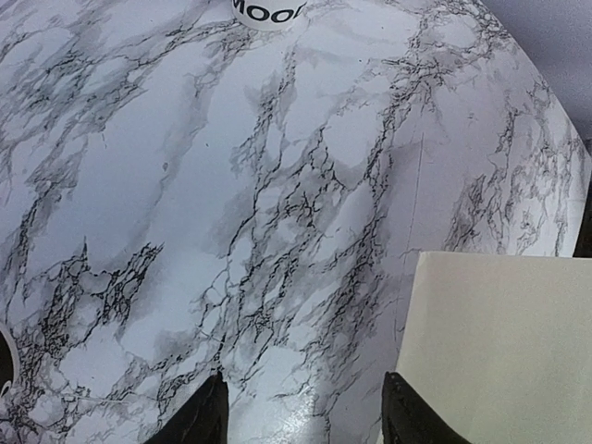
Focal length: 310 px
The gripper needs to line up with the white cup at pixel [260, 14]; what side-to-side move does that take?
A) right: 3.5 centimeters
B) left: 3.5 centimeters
B) left: 3.5 centimeters
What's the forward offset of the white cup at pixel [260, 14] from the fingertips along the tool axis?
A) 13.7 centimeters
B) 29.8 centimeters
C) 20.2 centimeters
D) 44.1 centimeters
C) 20.2 centimeters
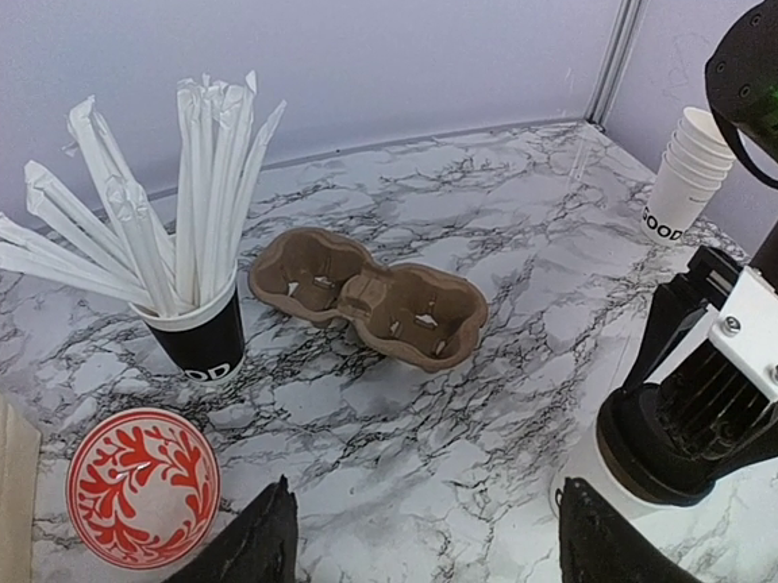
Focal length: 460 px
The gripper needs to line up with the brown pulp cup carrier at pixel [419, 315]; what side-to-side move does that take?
Left: 0.6 centimeters
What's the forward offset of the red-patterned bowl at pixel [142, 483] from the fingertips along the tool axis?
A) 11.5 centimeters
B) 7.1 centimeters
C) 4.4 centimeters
A) 11.5 centimeters
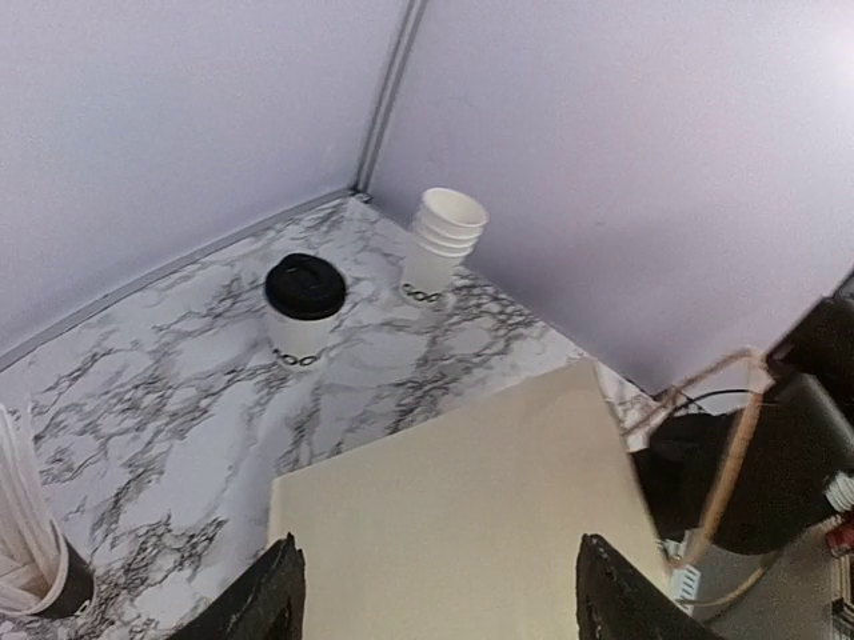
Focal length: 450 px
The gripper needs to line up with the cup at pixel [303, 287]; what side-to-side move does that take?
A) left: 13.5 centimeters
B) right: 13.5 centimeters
A) left: 13.5 centimeters
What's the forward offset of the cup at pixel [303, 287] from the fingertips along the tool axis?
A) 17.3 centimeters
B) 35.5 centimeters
B) 35.5 centimeters
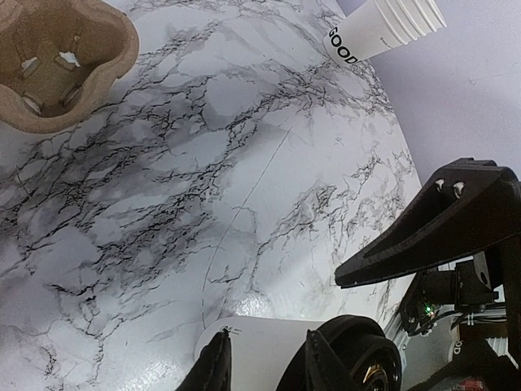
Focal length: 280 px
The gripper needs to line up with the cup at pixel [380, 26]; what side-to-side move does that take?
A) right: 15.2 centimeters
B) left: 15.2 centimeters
A) right: 15.2 centimeters
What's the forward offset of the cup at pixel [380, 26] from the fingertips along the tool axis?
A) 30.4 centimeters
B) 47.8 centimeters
A) 30.4 centimeters
